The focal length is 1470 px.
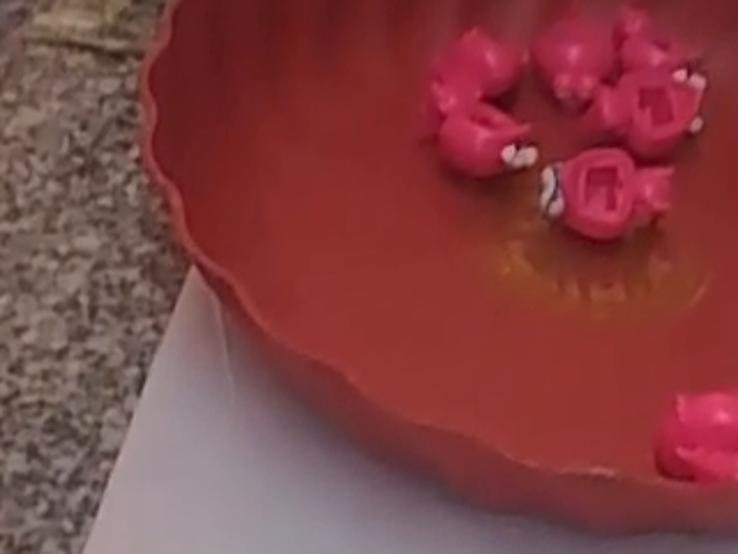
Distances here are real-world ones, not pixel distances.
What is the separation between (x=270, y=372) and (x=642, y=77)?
0.160 metres

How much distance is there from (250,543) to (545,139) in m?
0.159

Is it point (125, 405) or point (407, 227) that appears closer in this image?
point (125, 405)

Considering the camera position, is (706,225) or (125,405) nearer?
(125,405)

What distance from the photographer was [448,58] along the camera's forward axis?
0.440 meters

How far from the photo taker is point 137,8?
0.491m

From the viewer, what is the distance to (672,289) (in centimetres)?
40.7

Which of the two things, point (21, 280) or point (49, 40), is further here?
point (49, 40)

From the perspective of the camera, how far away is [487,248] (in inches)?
16.28

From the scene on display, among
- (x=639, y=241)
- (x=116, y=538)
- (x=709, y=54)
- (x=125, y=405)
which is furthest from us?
(x=709, y=54)

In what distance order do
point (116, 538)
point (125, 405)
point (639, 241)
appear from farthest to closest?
point (639, 241) > point (125, 405) > point (116, 538)

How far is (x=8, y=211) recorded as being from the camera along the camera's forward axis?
0.417 metres

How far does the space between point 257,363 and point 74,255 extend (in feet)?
0.239

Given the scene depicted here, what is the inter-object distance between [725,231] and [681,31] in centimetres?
7.5

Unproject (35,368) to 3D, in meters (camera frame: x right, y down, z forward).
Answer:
(-0.085, 0.023, 0.376)

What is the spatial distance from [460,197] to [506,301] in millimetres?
39

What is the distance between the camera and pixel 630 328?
0.393 metres

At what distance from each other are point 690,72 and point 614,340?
0.353ft

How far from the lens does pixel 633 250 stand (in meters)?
0.415

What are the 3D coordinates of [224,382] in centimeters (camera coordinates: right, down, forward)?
(-3.6, 2.6, 36.6)

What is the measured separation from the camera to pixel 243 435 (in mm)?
351

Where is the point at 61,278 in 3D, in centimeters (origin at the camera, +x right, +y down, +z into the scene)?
(-8.3, 0.0, 39.9)

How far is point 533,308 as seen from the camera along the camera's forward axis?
39.8cm
